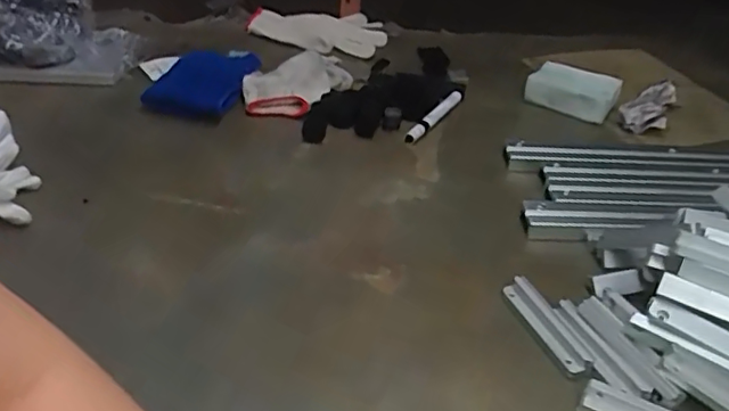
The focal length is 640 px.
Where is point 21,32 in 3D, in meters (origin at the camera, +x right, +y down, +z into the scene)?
(-0.389, -0.196, 0.741)

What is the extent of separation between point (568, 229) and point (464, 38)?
51.3 centimetres

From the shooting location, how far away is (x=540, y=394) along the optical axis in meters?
0.467

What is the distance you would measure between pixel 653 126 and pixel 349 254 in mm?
458

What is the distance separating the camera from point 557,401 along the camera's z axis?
46.1 cm

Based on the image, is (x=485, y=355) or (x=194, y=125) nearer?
(x=485, y=355)

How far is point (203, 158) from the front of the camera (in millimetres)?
718

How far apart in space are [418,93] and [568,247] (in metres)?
0.338

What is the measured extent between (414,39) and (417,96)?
0.233 m

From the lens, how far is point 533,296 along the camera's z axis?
0.541m

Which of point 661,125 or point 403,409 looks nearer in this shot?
point 403,409

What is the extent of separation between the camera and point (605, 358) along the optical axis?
48.1 centimetres

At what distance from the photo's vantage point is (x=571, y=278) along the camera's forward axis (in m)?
0.593

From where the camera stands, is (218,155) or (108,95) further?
(108,95)

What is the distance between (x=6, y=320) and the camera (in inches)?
10.27

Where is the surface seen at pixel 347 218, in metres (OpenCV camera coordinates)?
(-0.016, 0.012, 0.638)

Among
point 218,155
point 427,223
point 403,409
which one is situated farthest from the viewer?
point 218,155

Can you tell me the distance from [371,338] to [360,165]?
0.876 ft

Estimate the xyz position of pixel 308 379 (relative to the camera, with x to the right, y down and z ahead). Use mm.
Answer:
(-43, 133, 493)

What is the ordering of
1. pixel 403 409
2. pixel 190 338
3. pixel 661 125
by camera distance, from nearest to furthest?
pixel 403 409, pixel 190 338, pixel 661 125

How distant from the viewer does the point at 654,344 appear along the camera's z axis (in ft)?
1.565

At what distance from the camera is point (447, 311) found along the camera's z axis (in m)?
0.544

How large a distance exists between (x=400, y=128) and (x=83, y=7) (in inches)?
17.92
